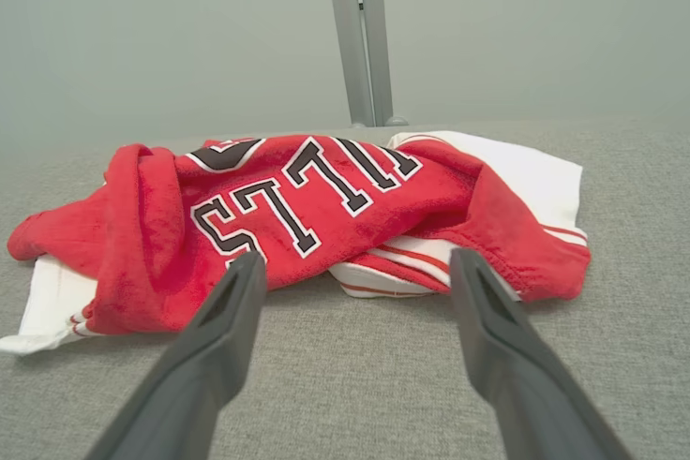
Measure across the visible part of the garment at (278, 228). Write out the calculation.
Real span: about 36.9 cm
Edge pixels: (12, 256), (577, 197)
Apparent span = sqrt((577 - 12)^2 + (256 - 197)^2) = 568 px
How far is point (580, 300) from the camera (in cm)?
22.3
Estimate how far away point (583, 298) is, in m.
0.224
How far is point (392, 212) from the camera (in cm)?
22.8
